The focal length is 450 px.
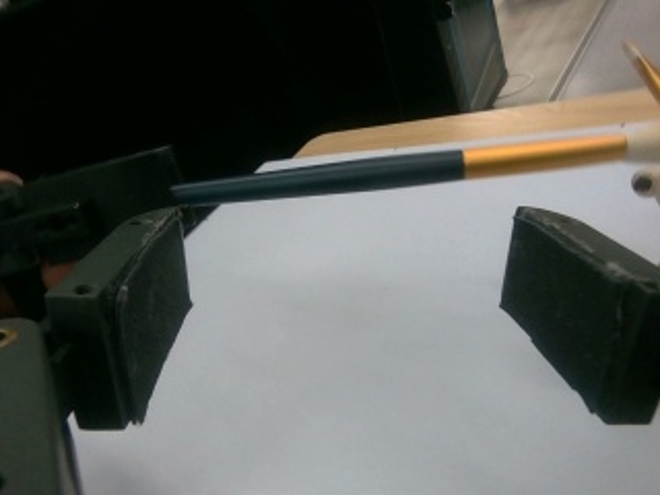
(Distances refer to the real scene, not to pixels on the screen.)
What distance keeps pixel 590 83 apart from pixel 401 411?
2034mm

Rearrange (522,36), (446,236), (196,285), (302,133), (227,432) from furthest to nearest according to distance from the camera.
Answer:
(522,36) → (302,133) → (196,285) → (446,236) → (227,432)

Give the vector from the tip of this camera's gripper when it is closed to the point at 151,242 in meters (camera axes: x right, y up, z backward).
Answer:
(-0.040, 0.007, 0.026)

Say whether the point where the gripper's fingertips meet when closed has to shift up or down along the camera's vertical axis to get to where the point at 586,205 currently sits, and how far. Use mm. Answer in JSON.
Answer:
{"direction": "up", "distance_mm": 34}

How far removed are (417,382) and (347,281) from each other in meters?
0.109

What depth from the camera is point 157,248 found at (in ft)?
0.289

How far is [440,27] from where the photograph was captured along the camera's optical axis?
1.406 metres

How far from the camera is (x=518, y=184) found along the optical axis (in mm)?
344

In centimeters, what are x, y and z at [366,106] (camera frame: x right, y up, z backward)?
(11.3, 45.2, -143.9)

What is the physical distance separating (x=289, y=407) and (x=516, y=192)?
8.78 inches

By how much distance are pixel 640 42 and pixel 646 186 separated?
2297 millimetres

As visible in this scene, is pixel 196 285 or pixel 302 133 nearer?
pixel 196 285

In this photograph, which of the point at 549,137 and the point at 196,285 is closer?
the point at 549,137

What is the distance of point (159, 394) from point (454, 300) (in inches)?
8.54

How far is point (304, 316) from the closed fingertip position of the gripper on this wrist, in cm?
21.6

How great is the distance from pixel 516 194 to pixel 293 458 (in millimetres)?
239

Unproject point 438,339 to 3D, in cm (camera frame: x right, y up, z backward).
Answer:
(6.2, -5.3, -26.1)

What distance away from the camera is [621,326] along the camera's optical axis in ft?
0.243

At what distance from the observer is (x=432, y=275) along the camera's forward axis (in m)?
0.305

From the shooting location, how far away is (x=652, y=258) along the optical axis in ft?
0.805

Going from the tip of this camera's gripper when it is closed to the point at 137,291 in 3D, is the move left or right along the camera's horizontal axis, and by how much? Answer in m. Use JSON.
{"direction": "left", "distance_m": 0.039}

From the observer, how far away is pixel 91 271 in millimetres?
75

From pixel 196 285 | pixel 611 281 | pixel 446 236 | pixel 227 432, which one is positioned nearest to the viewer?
pixel 611 281

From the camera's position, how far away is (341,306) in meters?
0.316

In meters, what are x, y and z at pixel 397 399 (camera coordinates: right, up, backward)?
(0.035, -0.081, -0.241)

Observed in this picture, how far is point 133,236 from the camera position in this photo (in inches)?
3.49

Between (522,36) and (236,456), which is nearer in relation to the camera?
(236,456)
